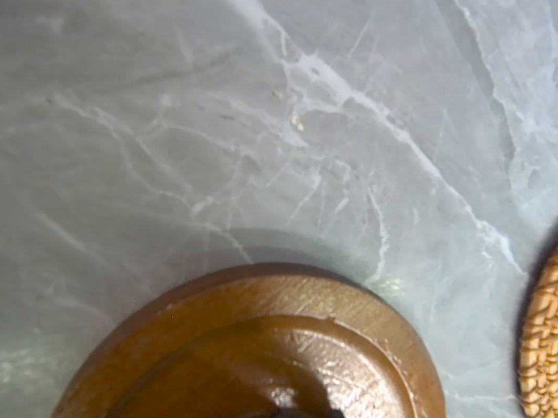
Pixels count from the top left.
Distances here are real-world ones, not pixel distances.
Point (146, 46) lies at a distance from point (92, 18) of about 0.011 m.
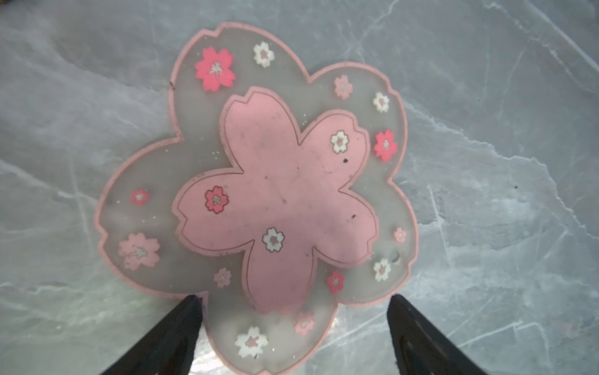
Point (529, 321) lies at a distance from point (319, 164) of about 0.186 m.
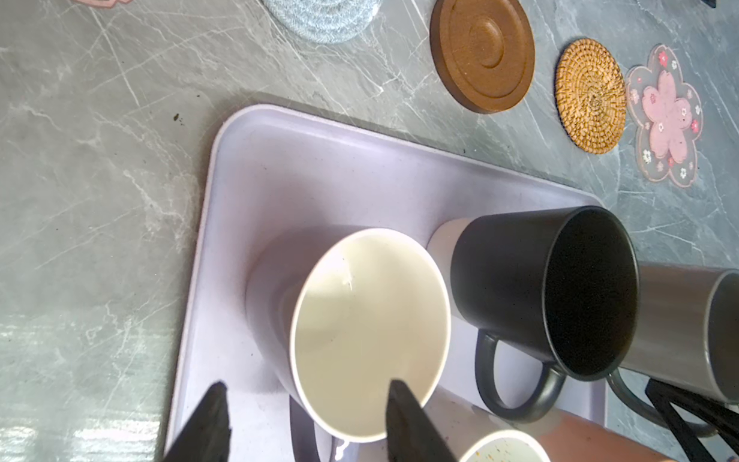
Point (178, 219) lies at a distance from point (442, 48) of about 0.230 m.
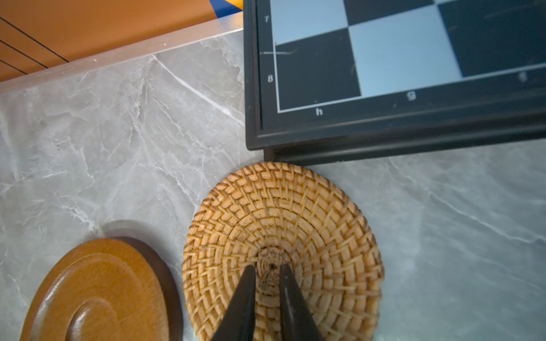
Point (236, 101) lies at a distance from point (185, 190) of about 0.070 m.
